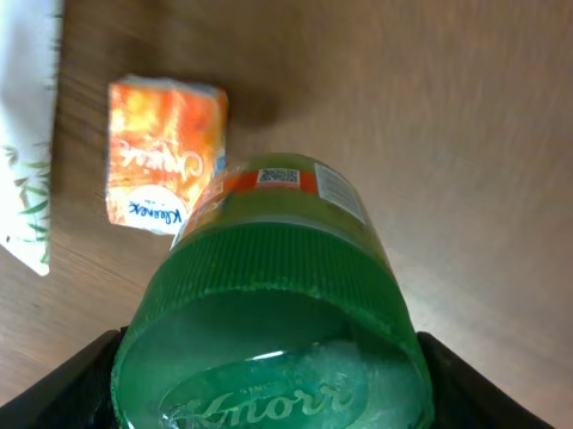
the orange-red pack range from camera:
18.4 centimeters
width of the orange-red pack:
5.7 centimeters
